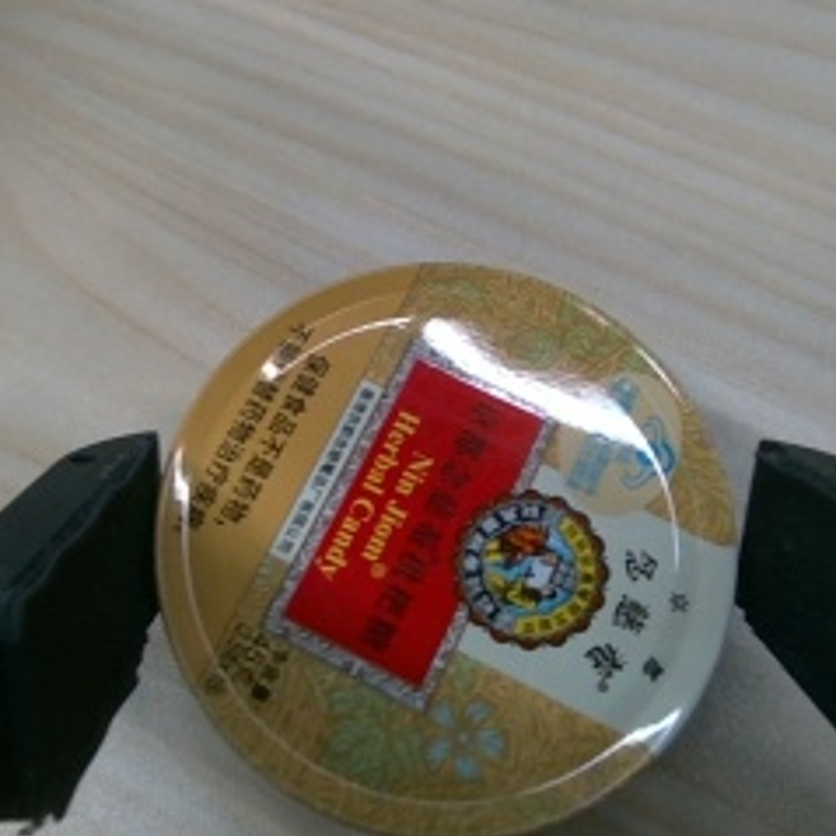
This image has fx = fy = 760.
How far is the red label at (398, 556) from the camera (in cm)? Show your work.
Real size ~ 3.5 cm
Edge pixels: (350, 653), (482, 390)
Size in pixels = sqrt((482 - 350)**2 + (653 - 390)**2) = 294 px
Depth = focal length * real size / size in pixels = 760 * 3.5 / 294 = 9.0 cm
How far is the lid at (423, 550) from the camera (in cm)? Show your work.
Real size ~ 6.6 cm
Edge pixels: (162, 550), (732, 550)
Size in pixels = 732 - 162 = 570 px
Depth = focal length * real size / size in pixels = 760 * 6.6 / 570 = 8.8 cm
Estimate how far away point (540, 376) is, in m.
0.096
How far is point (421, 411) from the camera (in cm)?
9.5
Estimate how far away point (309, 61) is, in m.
0.140
